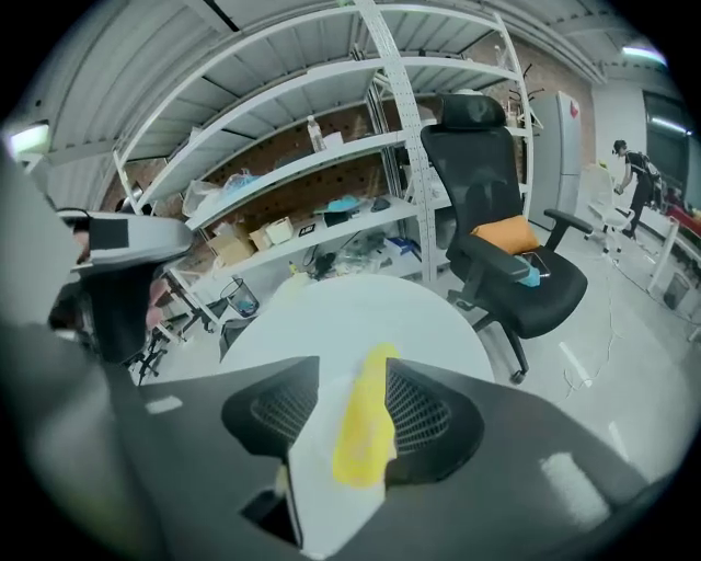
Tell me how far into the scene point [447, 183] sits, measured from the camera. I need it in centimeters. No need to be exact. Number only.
52
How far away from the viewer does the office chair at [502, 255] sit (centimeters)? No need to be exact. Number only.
33
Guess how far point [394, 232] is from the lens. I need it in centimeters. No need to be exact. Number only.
147
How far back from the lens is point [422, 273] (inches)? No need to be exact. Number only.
45
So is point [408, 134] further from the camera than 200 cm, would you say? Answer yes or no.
No.
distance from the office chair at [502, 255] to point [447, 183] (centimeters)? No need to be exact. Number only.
36
